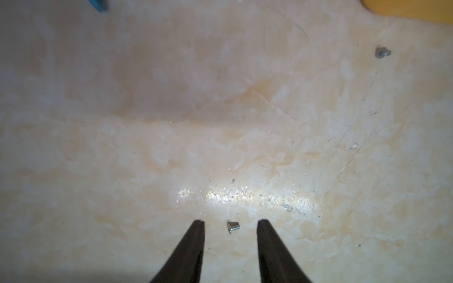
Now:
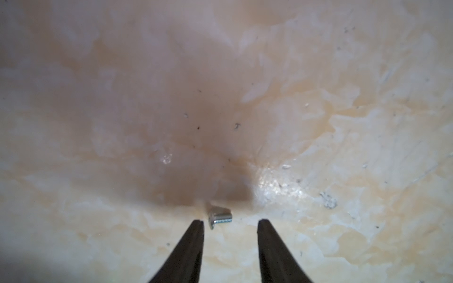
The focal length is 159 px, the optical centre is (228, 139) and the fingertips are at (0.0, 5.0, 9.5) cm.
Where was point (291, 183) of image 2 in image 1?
[265, 202]
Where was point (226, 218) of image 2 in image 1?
[237, 226]
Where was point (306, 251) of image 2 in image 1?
[284, 238]
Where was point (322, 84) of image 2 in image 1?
[267, 154]
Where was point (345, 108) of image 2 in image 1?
[281, 162]
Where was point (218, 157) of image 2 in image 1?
[226, 197]
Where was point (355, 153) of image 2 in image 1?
[293, 181]
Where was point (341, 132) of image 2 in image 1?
[282, 173]
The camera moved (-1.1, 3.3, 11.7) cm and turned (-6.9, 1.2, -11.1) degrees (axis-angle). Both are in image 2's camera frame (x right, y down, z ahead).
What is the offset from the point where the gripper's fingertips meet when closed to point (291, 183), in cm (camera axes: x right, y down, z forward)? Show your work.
Match in image 1: (265, 202)
Lens distortion: small
With the camera's turn undone = (265, 202) rotated by (6.9, -1.2, 11.1) degrees = (250, 186)
Parallax in x = 250 − 291 = -41 px
Pixels from centre = 250 − 228 = 22 px
Depth = (focal length × move right − pixels from centre × move ahead) / parallax = (159 × (-1.1) − 22 × 11.7) / (-41) = (-174.9 − 257.4) / (-41) = -432.3 / (-41) = 10.5 cm
Right of the camera ≈ 4.1 cm
Down from the camera ≈ 2.7 cm
Offset = (right, down, depth) − fingertips = (4.1, 2.7, 10.5) − (0.0, 5.0, 9.5) = (4.1, -2.3, 1.0) cm
Between the fingers? no
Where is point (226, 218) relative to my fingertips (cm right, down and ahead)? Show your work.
Match in image 1: (237, 226)
Lens distortion: small, but non-square pixels can throw off triangulation
Estimated depth ≈ 11.2 cm
Right of the camera ≈ -0.2 cm
Down from the camera ≈ 5.2 cm
Offset = (right, down, depth) − fingertips = (-0.2, 5.2, 11.2) − (0.0, 5.0, 9.5) = (-0.2, 0.2, 1.7) cm
Between the fingers? maybe
